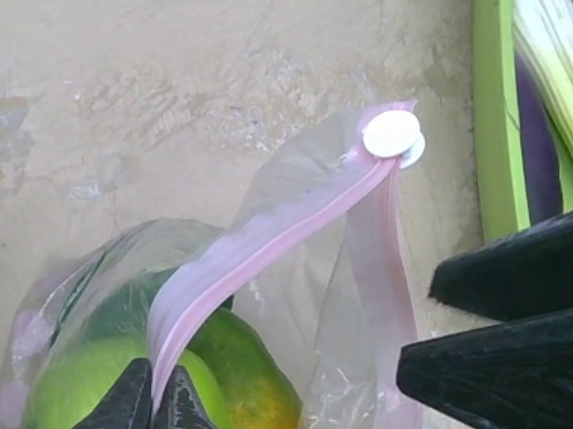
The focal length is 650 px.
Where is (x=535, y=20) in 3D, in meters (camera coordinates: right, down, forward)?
(0.179, -0.141, 0.519)

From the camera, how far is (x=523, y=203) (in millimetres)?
424

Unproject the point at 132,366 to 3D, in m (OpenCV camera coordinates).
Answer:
(-0.033, 0.032, 0.133)

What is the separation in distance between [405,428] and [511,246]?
2.78 inches

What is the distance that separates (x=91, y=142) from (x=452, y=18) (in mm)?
304

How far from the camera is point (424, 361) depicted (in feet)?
0.51

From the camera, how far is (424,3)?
1.808 ft

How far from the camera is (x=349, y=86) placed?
1.680 ft

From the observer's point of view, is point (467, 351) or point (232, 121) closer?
point (467, 351)

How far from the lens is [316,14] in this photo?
20.61 inches

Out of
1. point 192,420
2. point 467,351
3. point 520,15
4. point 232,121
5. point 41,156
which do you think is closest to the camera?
point 192,420

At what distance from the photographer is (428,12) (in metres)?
0.55

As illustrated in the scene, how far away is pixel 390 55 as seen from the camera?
20.85 inches

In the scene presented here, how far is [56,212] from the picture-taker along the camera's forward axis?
426mm

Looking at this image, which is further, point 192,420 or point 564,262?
point 564,262

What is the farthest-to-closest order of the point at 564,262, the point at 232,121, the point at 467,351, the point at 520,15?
the point at 520,15 → the point at 232,121 → the point at 564,262 → the point at 467,351

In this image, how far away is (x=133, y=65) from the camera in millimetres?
472

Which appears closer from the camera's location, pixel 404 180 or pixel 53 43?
pixel 53 43

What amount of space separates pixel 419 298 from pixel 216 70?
0.723 feet

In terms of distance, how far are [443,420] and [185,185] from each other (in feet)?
0.79

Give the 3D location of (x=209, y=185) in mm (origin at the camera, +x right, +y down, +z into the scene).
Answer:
(-56, -20, 461)

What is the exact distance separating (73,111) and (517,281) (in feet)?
1.16
